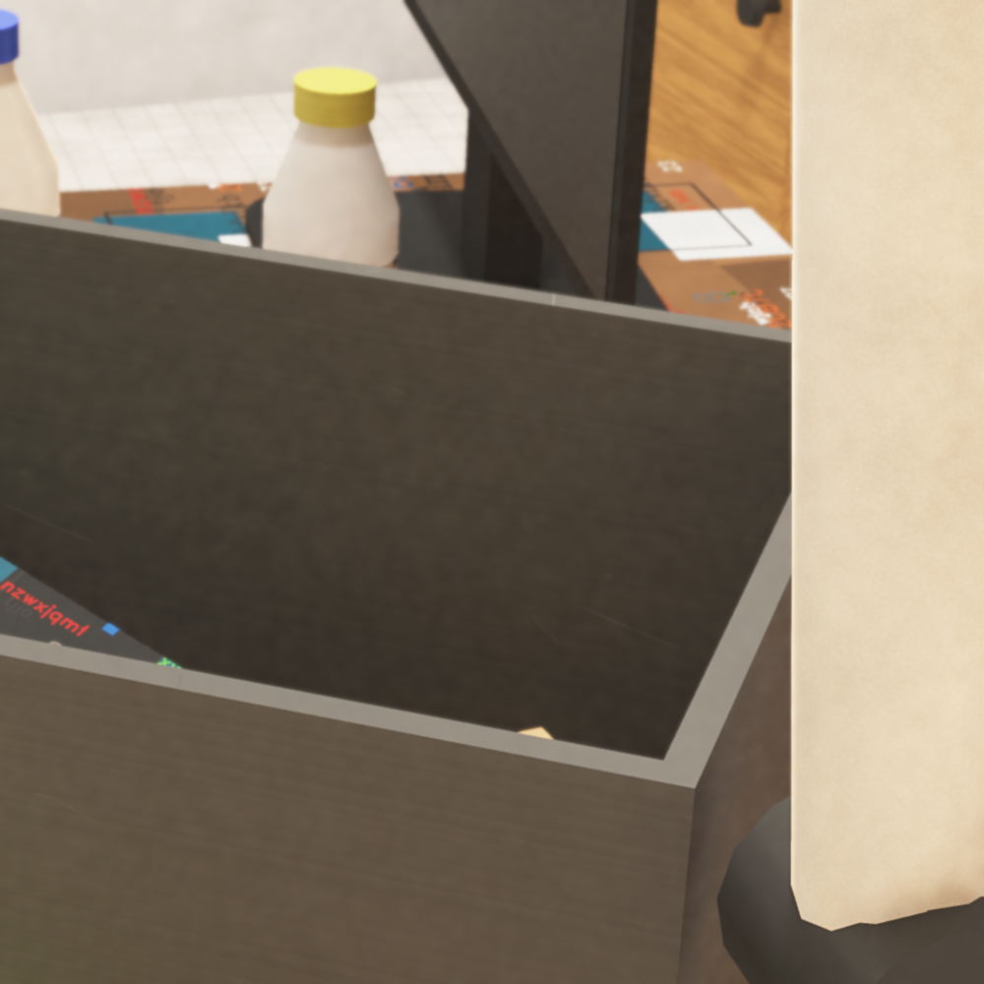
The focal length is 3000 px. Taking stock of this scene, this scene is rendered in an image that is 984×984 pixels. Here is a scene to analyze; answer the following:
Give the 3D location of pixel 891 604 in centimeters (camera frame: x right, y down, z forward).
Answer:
(7.2, 2.0, 54.5)

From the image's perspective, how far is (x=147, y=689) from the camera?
2.174ft

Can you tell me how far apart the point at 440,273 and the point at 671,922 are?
0.711m

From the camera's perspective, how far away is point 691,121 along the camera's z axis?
2.280 metres

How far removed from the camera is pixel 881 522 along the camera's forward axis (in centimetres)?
53.8

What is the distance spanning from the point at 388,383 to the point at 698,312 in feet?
1.493

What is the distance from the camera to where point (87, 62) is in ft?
11.179

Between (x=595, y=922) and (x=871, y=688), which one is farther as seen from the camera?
(x=595, y=922)

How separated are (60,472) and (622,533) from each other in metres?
0.182

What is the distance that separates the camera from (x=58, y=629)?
31.69 inches

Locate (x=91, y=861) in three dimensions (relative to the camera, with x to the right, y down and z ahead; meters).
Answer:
(-0.092, 0.085, 0.686)

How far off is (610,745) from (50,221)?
236mm

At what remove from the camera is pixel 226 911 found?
2.235 ft

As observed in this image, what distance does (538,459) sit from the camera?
0.897 meters

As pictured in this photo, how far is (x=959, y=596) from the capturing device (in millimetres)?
545

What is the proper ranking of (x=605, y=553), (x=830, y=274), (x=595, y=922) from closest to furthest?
(x=830, y=274), (x=595, y=922), (x=605, y=553)

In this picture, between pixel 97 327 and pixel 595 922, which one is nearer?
pixel 595 922

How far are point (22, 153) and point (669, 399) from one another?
310mm

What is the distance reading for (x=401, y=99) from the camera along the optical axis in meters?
3.528

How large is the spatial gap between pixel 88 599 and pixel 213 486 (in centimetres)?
6.4

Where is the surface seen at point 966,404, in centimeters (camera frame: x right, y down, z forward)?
(8.3, -1.5, 52.8)

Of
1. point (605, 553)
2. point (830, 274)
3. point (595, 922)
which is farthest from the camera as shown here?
point (605, 553)
